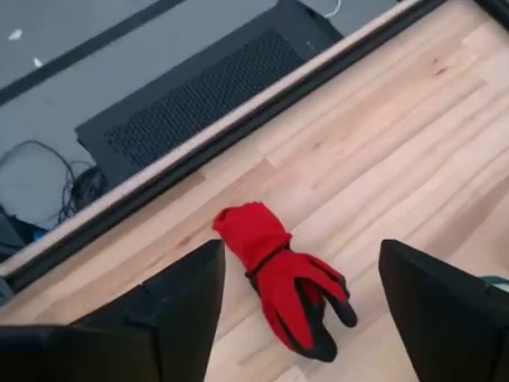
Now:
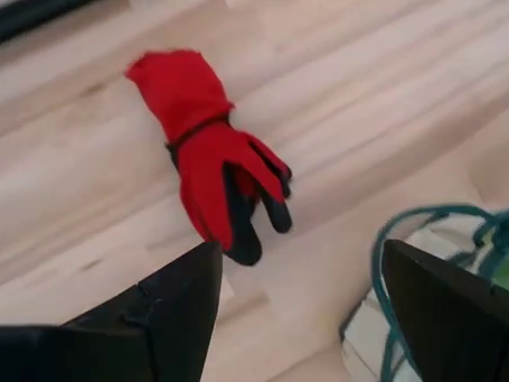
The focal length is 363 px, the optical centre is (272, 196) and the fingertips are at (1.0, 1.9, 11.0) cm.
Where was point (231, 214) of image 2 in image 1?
[307, 318]
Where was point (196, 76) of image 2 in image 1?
[261, 219]
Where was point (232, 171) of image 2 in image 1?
[301, 286]
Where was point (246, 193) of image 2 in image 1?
[315, 301]
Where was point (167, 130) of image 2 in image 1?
[245, 263]
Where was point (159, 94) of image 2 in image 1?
[237, 237]
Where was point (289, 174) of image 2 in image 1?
[344, 279]
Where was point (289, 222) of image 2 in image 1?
[355, 316]
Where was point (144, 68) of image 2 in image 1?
[225, 220]
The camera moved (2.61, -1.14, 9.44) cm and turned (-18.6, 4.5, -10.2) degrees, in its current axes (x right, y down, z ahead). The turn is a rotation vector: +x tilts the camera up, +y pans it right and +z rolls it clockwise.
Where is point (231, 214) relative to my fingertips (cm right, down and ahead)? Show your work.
In image 1: (307, 318)
Lens distortion: small
With the camera's turn undone = (307, 318) rotated by (18.6, -4.5, 10.2) degrees = (266, 198)
Parallax in x = 266 - 231 = 35 px
Pixels from centre = 266 - 272 = -6 px
Depth = (focal length · move right - pixels from centre · move ahead) / parallax = (363 · 2.61 - (-6) · 9.44) / 35 = (947.43 - (-56.64)) / 35 = 1004.07 / 35 = 28.7 cm
Right of the camera = (x - centre x) · depth / focal length = (231 - 272) · 28.7 / 363 = -3.2 cm
Down from the camera = (y - centre y) · depth / focal length = (214 - 196) · 28.7 / 363 = 1.4 cm
From the fingertips = (right, down, depth) - fingertips = (-3.2, 1.4, 28.7) - (1.0, 1.9, 11.0) = (-4.2, -0.5, 17.7) cm
Between the fingers? no
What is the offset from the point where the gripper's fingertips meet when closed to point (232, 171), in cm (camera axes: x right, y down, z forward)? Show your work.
In image 1: (301, 286)
Lens distortion: small
With the camera's turn undone = (301, 286) rotated by (18.6, -4.5, 10.2) degrees = (266, 168)
Parallax in x = 266 - 232 = 34 px
Pixels from centre = 266 - 272 = -6 px
Depth = (focal length · move right - pixels from centre · move ahead) / parallax = (363 · 2.61 - (-6) · 9.44) / 34 = (947.43 - (-56.64)) / 34 = 1004.07 / 34 = 29.5 cm
Right of the camera = (x - centre x) · depth / focal length = (232 - 272) · 29.5 / 363 = -3.3 cm
Down from the camera = (y - centre y) · depth / focal length = (171 - 196) · 29.5 / 363 = -2.0 cm
From the fingertips = (right, down, depth) - fingertips = (-3.3, -2.0, 29.5) - (1.0, 1.9, 11.0) = (-4.3, -3.9, 18.5) cm
Between the fingers? no
